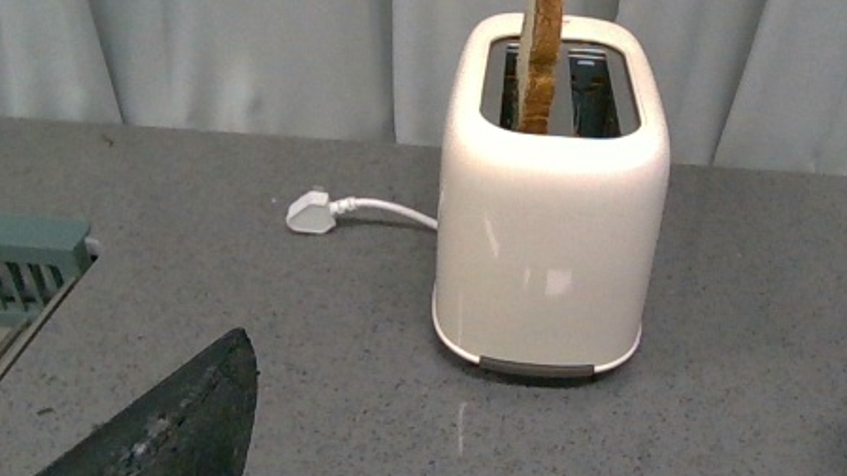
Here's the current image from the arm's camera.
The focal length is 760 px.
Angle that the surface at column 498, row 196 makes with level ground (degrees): 86
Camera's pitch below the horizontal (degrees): 35
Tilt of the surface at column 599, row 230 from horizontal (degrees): 89
